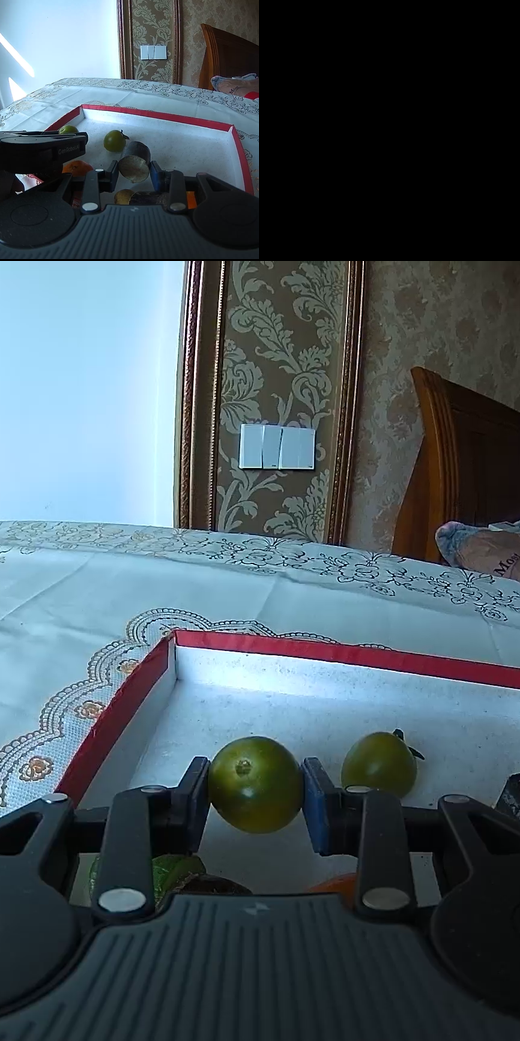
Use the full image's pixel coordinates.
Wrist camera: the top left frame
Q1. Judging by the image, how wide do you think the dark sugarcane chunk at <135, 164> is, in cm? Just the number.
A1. 2.8

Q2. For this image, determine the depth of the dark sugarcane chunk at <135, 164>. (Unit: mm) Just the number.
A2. 132

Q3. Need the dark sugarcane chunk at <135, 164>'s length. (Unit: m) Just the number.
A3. 0.041

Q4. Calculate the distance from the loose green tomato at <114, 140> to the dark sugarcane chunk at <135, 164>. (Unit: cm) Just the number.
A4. 9.7

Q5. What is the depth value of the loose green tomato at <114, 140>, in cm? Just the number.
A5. 22.3

